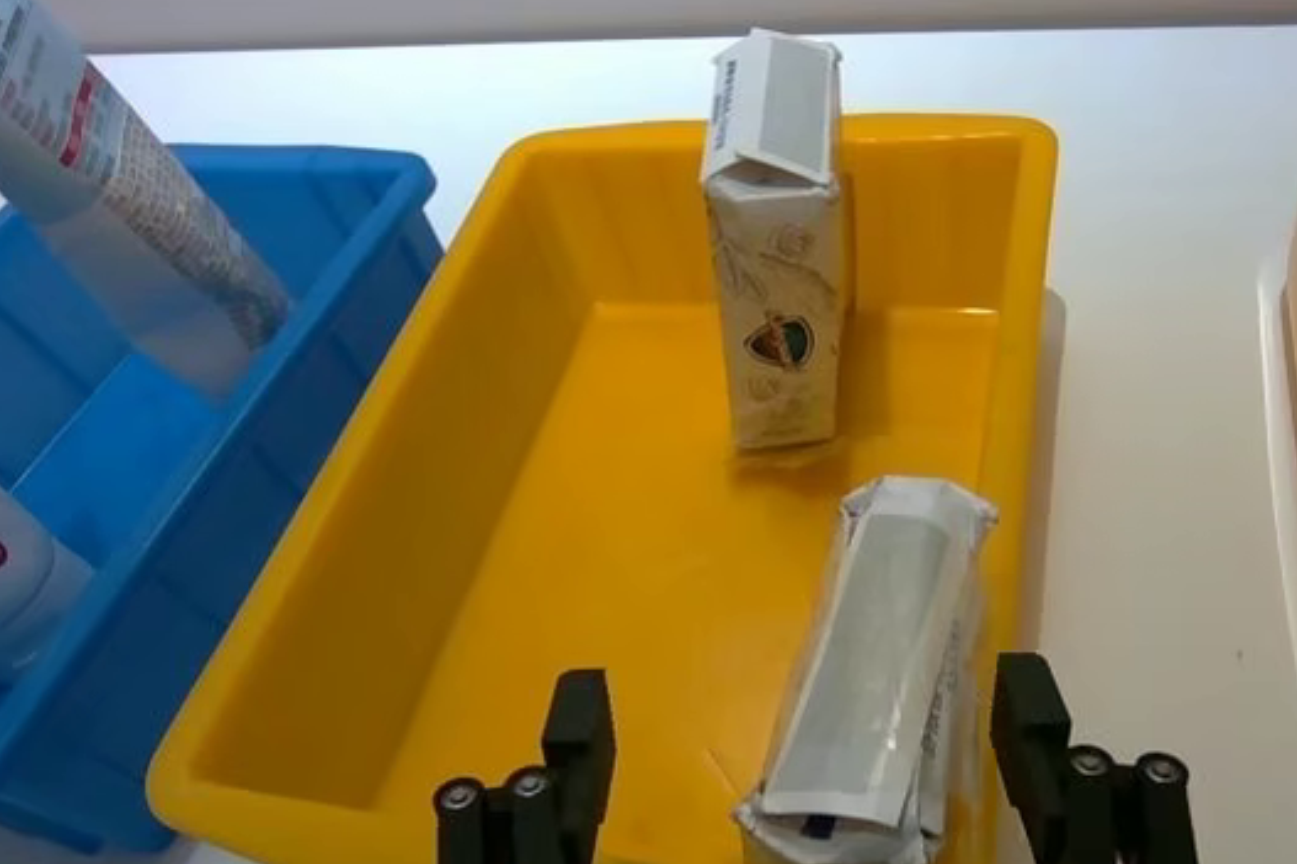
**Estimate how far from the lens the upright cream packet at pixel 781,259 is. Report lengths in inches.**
10.0 in from the camera.

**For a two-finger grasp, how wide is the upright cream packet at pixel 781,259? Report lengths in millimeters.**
Something like 35 mm.

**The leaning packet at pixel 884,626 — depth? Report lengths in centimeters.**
Estimated at 15.9 cm.

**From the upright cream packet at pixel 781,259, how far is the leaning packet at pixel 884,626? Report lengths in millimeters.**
Looks like 130 mm.

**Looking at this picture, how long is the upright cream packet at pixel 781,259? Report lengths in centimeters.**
Approximately 12.0 cm.

